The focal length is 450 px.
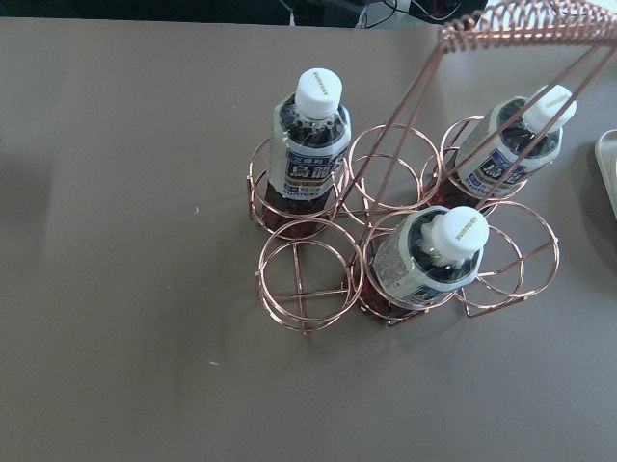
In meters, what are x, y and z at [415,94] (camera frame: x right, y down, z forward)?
(0.135, -0.177, 0.571)

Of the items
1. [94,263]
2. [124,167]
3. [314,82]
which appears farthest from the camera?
[124,167]

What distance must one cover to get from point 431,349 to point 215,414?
8.85 inches

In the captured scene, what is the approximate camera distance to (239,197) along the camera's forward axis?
0.502 m

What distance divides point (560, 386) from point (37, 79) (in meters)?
0.679

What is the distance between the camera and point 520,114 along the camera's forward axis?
0.321 m

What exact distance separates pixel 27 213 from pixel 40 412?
204 mm

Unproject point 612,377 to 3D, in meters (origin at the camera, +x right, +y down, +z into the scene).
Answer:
(0.321, 0.153, 0.471)

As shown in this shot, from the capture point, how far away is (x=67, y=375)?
426 mm

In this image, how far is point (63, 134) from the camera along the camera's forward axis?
50.9cm

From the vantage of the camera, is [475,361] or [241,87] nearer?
[475,361]

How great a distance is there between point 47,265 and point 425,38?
0.536m

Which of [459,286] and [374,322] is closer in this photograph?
[459,286]

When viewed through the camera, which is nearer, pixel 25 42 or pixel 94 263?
pixel 94 263

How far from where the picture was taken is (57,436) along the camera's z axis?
40.8 cm

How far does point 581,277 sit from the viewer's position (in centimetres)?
50.7

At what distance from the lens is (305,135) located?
1.061ft

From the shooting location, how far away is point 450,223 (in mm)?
278

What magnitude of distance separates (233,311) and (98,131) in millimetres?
262

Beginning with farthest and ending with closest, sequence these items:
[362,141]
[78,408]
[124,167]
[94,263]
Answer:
[362,141], [124,167], [94,263], [78,408]

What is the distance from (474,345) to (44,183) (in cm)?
49.3

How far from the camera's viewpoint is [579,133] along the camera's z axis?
1.883 feet

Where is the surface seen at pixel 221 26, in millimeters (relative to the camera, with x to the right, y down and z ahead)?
(-114, -269, 580)
